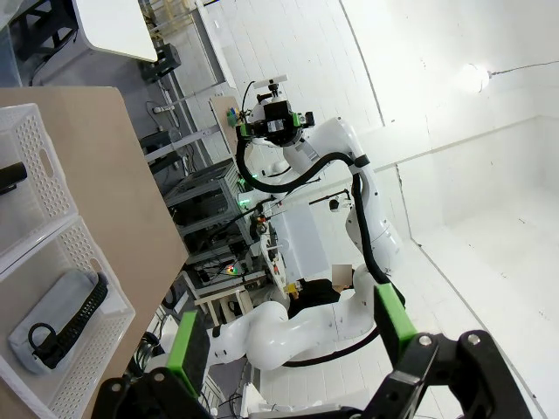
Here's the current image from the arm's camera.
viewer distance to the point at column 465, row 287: 3.29 m
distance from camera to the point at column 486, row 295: 2.99 m
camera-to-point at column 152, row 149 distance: 2.50 m
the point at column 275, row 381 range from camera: 3.26 m
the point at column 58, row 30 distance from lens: 1.34 m
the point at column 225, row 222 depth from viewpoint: 2.78 m
